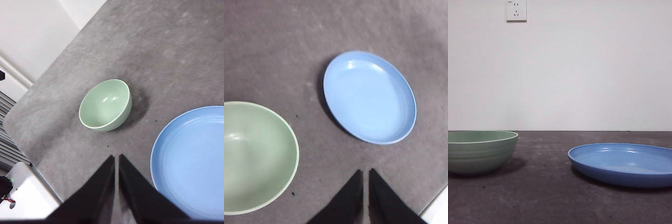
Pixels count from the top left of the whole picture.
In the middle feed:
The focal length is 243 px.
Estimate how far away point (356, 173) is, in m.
0.121
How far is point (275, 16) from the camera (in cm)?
46.6
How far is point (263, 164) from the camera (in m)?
0.337
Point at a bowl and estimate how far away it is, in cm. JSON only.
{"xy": [239, 155], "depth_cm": 33.9}
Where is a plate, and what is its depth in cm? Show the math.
Pixel: (369, 96)
Endpoints: (331, 60), (407, 135)
Size in the image = √((407 - 331)² + (135 - 60)²) = 107 px
True size ≈ 20.0 cm
Depth = focal length × true size / size in the image = 243 × 20.0 / 107 = 45.4 cm
